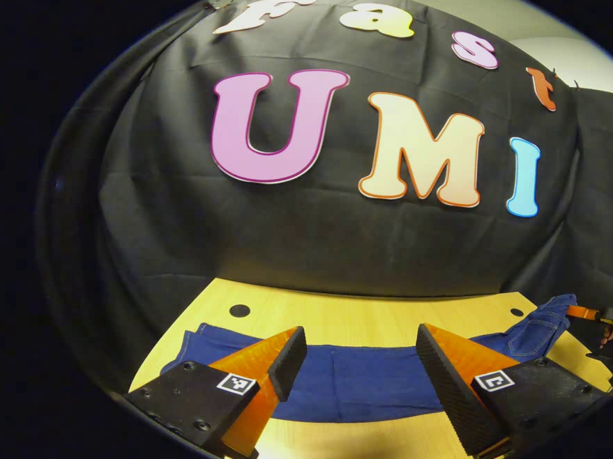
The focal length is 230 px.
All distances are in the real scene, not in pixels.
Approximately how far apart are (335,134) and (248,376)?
47.7 centimetres

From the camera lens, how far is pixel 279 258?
0.559 meters

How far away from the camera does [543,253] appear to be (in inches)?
18.77

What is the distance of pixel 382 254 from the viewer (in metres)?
0.517

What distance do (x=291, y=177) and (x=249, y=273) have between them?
12.49 inches

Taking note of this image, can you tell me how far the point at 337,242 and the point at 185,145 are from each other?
0.479 m

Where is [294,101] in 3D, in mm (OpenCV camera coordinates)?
(-45, -316, 418)

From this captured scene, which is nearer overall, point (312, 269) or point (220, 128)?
point (220, 128)

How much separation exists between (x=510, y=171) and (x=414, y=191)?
324mm

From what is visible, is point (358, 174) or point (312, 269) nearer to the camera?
point (358, 174)

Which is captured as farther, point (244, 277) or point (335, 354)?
point (244, 277)

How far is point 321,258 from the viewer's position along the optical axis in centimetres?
54.1

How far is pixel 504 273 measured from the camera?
53.0cm

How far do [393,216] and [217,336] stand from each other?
50.7 cm

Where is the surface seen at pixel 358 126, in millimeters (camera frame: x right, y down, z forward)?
(99, -255, 428)

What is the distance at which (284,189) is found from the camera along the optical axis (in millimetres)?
481

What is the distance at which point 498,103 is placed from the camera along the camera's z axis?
0.357 metres

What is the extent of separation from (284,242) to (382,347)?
36.1 centimetres

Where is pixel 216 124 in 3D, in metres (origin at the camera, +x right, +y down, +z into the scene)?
(-0.230, -0.276, 0.448)

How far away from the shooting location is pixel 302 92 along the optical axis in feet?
1.306

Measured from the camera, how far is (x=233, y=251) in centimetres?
57.3
